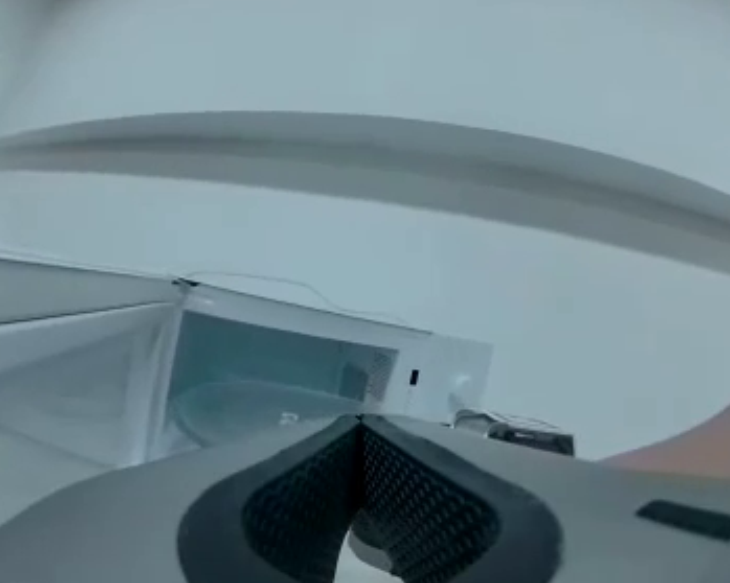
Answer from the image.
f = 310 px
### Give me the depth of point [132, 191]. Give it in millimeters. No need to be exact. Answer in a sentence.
Point [132, 191] lies at roughly 960mm from the camera.

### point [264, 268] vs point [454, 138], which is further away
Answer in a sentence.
Between point [264, 268] and point [454, 138], the one lying at greater depth is point [264, 268].

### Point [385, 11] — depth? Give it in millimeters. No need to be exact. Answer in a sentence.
Point [385, 11] is at a depth of 709mm.

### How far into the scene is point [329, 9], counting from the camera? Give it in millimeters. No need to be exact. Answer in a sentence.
The camera sees point [329, 9] at a depth of 737mm.

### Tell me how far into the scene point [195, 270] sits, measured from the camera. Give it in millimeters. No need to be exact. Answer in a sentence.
The camera sees point [195, 270] at a depth of 881mm.

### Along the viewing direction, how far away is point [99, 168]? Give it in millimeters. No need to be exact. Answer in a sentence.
Point [99, 168] appears at a camera distance of 1009mm.

